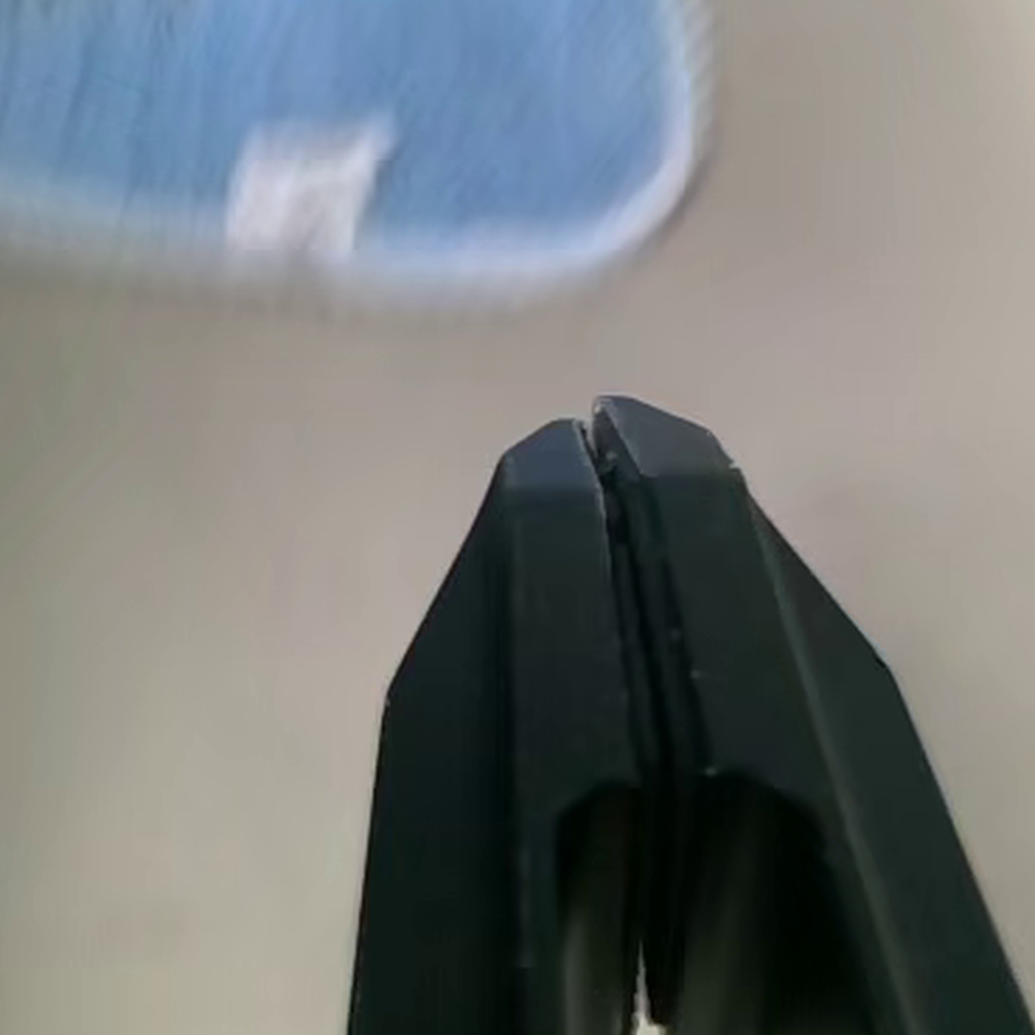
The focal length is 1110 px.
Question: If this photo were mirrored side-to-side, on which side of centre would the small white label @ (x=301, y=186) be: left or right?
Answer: Right

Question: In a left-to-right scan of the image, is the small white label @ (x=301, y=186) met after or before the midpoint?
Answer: Before

